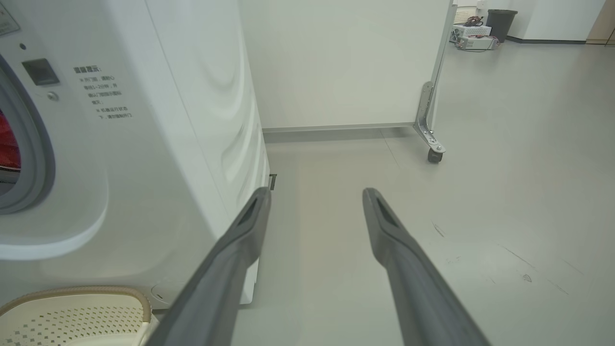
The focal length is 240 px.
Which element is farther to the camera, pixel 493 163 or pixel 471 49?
pixel 471 49

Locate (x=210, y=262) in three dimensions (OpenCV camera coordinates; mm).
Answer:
(-27, 26, 67)

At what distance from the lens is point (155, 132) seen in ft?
0.67

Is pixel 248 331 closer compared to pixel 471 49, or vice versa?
pixel 248 331

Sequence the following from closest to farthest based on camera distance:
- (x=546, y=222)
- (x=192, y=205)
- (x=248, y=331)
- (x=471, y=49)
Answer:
(x=192, y=205), (x=248, y=331), (x=546, y=222), (x=471, y=49)

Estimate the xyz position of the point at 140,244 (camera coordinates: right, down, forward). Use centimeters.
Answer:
(-21.3, 9.4, 30.1)

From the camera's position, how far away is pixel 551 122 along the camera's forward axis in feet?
3.14

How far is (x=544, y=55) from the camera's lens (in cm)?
176.7

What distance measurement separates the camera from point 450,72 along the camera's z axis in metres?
1.52

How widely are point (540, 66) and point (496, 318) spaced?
1977 millimetres

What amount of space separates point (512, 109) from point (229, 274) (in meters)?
1.43

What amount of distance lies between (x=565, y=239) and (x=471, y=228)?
0.22 m

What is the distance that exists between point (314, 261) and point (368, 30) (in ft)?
2.08

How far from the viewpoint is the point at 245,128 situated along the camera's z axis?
48.5 centimetres

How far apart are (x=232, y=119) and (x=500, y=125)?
3.584 feet

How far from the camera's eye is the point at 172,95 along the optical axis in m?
0.22

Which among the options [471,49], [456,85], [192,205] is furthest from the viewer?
[471,49]

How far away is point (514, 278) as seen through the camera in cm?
47.0

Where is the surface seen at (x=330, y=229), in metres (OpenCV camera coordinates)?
(0.061, 0.144, 0.593)

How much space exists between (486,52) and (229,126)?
2.39 m

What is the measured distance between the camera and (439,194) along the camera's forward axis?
674 mm

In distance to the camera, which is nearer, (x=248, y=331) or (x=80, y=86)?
(x=80, y=86)

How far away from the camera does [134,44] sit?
0.554 feet
